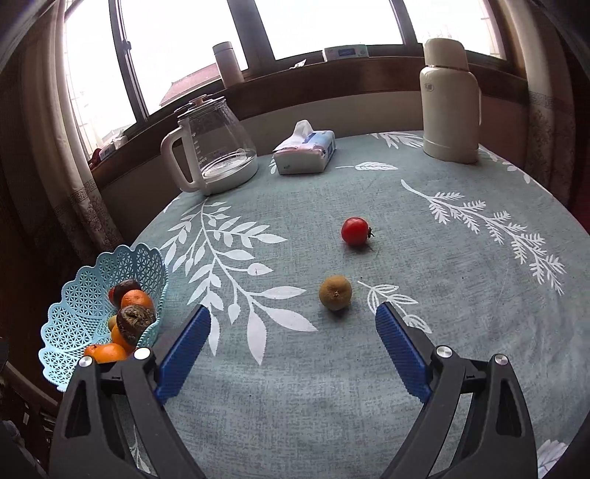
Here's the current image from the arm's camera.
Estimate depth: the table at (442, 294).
15.8 cm.
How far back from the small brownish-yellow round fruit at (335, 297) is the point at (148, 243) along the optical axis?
17.0 cm.
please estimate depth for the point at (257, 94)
55.2 cm.
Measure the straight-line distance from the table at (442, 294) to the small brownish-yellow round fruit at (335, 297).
9.4 cm.
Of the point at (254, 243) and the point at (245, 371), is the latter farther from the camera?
No.
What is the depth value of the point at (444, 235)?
20.4 cm.
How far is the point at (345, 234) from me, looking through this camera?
22.7 cm.
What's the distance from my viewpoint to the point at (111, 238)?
76.3 cm.
